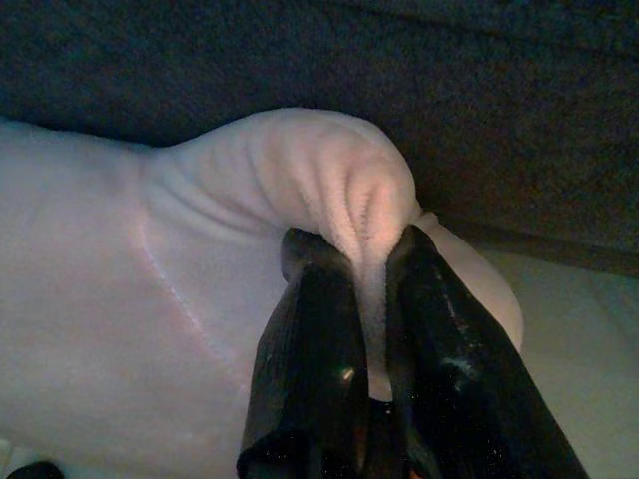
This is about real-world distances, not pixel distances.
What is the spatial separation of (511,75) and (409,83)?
20 millimetres

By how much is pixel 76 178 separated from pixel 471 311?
0.116 m

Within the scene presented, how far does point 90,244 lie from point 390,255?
8.9 cm

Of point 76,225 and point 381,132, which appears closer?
point 381,132

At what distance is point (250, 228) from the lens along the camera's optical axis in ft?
0.359

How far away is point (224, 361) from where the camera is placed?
0.114 metres

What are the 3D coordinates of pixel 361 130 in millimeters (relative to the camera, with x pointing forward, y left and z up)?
(90, -10, 24)

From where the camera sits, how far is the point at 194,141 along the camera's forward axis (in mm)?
112

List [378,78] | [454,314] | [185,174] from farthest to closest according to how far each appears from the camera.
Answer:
[185,174] → [378,78] → [454,314]

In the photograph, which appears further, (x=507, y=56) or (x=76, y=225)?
(x=76, y=225)

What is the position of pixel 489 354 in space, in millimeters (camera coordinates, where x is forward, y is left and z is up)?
(60, -26, -18)

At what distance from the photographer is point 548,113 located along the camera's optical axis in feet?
0.285

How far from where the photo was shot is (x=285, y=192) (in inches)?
3.57

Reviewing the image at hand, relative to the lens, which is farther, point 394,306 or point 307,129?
point 307,129

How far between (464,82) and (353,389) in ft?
0.215

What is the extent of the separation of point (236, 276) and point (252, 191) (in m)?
0.027

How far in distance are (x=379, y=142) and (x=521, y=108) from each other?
32 millimetres

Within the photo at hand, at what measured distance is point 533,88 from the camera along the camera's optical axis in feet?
0.269

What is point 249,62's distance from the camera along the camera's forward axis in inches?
3.59

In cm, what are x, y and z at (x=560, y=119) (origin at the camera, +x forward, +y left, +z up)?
(8.8, -5.3, 2.6)

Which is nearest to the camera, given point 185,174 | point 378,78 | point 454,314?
point 454,314

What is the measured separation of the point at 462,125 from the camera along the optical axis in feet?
0.312

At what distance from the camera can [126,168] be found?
0.398ft
